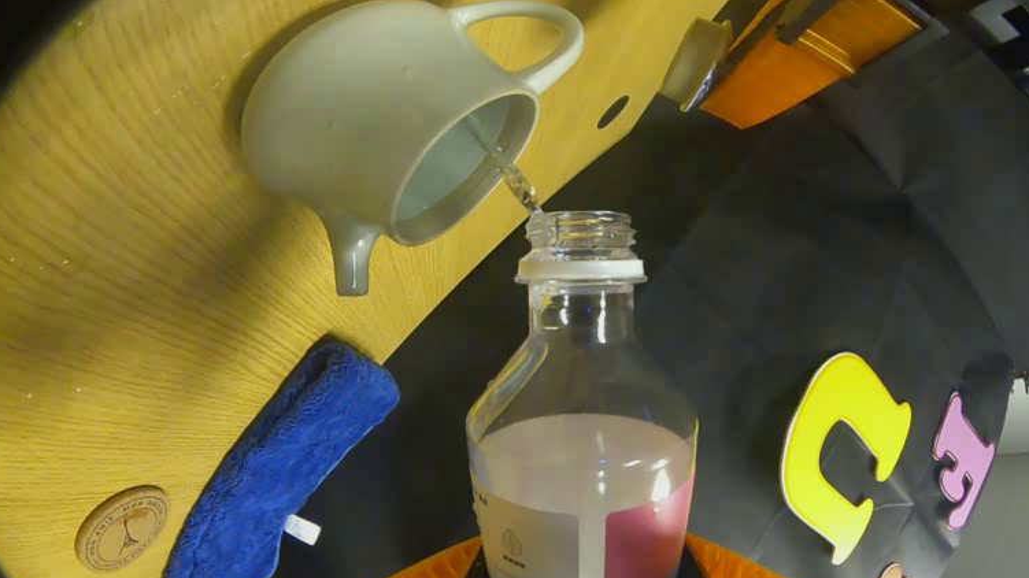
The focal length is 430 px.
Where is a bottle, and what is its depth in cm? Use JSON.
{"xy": [580, 418], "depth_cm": 9.0}
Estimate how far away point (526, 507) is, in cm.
8.8
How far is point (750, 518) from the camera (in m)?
0.522
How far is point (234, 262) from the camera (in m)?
0.140
